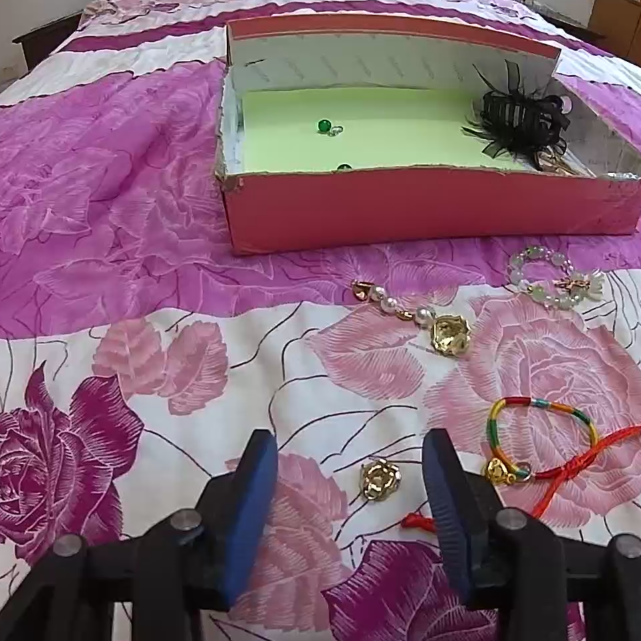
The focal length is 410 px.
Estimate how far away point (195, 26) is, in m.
0.580
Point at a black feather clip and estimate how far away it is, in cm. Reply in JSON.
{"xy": [520, 124], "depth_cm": 26.4}
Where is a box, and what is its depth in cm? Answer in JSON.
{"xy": [402, 171], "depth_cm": 16.4}
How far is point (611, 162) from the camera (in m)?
0.247
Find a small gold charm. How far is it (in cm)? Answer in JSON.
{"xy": [380, 477], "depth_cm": 13.8}
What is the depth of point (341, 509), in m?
0.130
